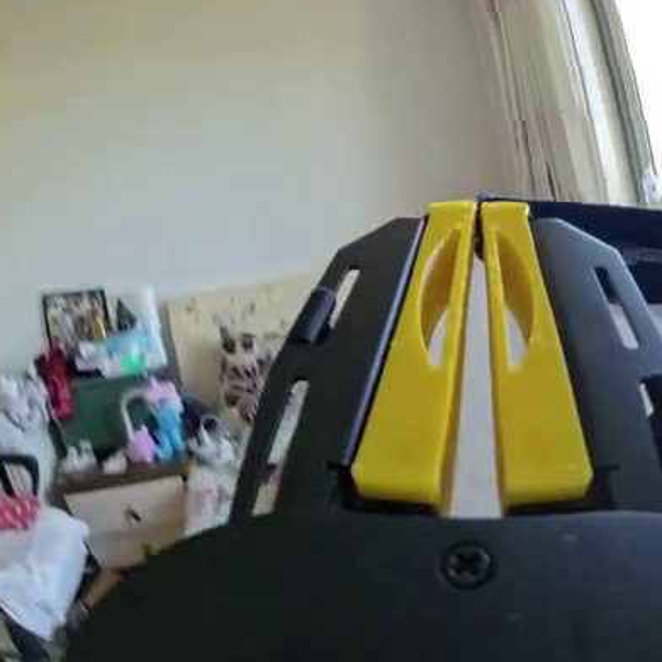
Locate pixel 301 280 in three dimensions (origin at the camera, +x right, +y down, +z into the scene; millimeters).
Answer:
(-140, -226, 2250)

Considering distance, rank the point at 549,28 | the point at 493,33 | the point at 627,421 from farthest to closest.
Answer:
the point at 493,33 → the point at 549,28 → the point at 627,421

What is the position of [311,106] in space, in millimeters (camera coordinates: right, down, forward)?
(-137, -1068, 2177)

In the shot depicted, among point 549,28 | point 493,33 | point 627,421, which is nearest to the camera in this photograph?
point 627,421

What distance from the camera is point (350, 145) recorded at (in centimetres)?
223.2

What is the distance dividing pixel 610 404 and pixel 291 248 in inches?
87.78

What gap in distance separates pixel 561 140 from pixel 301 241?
1.293 meters

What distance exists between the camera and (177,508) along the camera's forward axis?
1.751 meters

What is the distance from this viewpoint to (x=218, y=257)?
220.7 cm

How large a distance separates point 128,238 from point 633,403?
2332 mm

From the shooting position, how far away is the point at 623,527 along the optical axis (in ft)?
0.166

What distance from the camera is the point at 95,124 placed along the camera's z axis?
6.705 ft

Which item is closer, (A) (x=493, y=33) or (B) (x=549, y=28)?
(B) (x=549, y=28)

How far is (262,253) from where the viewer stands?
2233 mm

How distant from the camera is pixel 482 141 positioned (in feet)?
7.651

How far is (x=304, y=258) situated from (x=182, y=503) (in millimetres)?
1179

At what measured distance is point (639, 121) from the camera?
168.9 cm

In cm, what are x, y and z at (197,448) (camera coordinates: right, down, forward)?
(-52.2, 46.2, 188.0)

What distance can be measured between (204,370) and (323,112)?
132.4 centimetres

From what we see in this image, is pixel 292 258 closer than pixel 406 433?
No

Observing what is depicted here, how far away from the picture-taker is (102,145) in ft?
6.771

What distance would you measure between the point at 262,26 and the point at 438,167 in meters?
1.174

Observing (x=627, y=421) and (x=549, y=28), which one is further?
(x=549, y=28)
